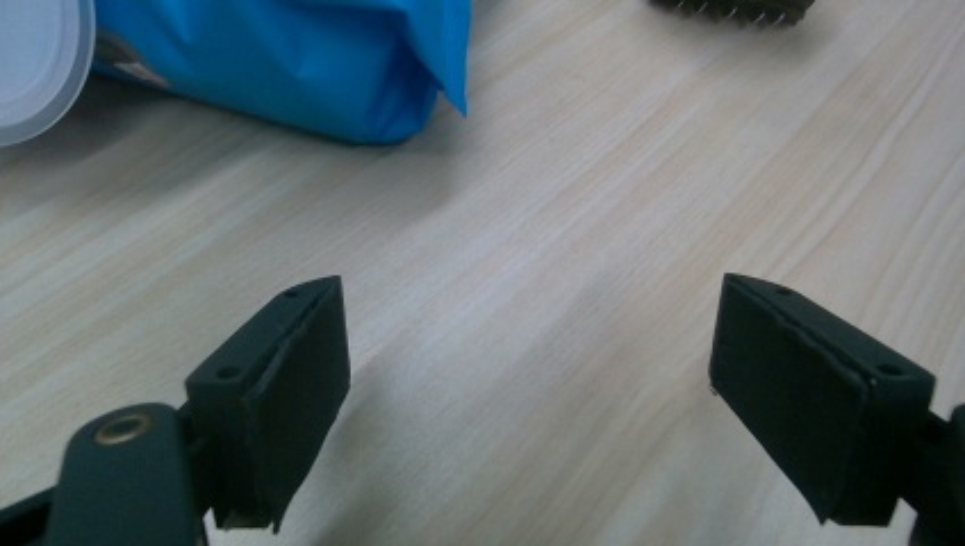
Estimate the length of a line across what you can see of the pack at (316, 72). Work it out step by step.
Physical size ~ 9.8 cm
Endpoints: (103, 72), (465, 72)
Size in the image = 465 - 103 = 362 px
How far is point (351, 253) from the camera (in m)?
0.134
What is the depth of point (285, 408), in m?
0.070
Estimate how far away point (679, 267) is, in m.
0.142
